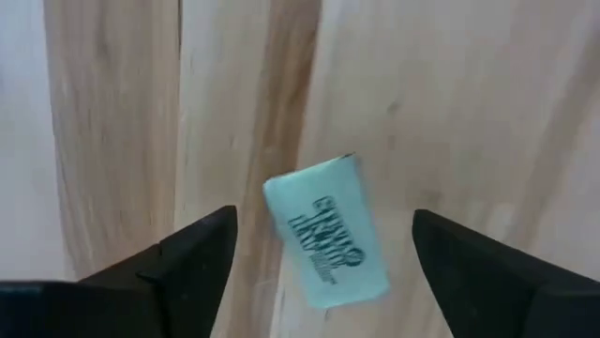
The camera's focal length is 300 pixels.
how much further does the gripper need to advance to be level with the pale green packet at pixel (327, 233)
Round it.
About 2 cm

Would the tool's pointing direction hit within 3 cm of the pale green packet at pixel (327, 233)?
Yes

